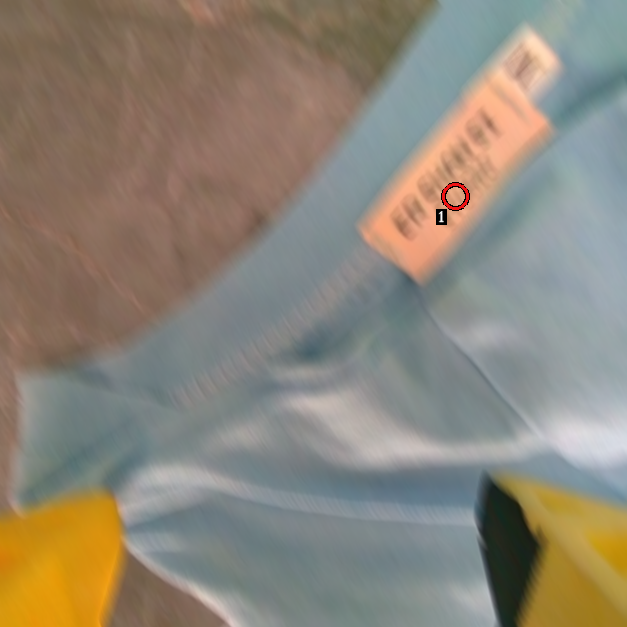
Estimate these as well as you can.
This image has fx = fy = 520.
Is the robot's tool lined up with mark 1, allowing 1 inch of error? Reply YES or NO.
NO
